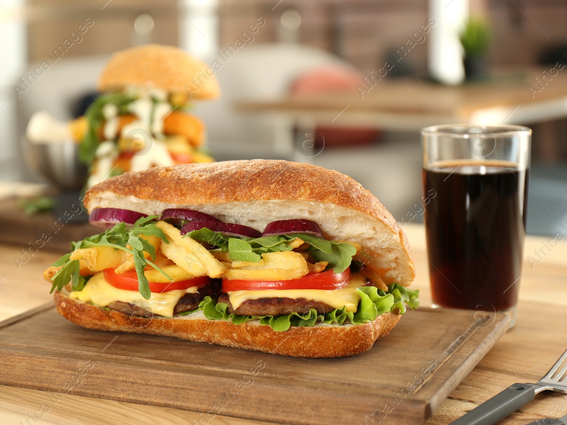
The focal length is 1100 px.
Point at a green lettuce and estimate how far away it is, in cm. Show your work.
Pixel: (311, 318)
Opposite edges: (182, 313), (418, 301)
Apparent span = √((418 - 182)² + (313 - 301)²) = 236 px
Physical span ≈ 13.3 cm
Depth = focal length · physical span / apparent span = 1100 · 13.3 / 236 = 62.0 cm
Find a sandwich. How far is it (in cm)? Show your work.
Pixel: (238, 258)
Opposite edges: (57, 261), (413, 269)
Apparent span = √((413 - 57)² + (269 - 261)²) = 356 px
Physical span ≈ 20.4 cm
Depth = focal length · physical span / apparent span = 1100 · 20.4 / 356 = 63.0 cm
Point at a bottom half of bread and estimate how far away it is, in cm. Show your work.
Pixel: (234, 333)
Opposite edges: (56, 308), (388, 333)
Apparent span = √((388 - 56)² + (333 - 308)²) = 333 px
Physical span ≈ 18.8 cm
Depth = focal length · physical span / apparent span = 1100 · 18.8 / 333 = 62.1 cm
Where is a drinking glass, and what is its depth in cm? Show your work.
Pixel: (475, 213)
Opposite edges: (475, 126), (476, 309)
Apparent span = √((476 - 475)² + (309 - 126)²) = 183 px
Physical span ≈ 11.4 cm
Depth = focal length · physical span / apparent span = 1100 · 11.4 / 183 = 68.5 cm
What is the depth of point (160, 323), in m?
0.644
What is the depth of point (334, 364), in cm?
59.9
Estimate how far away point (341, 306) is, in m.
0.606
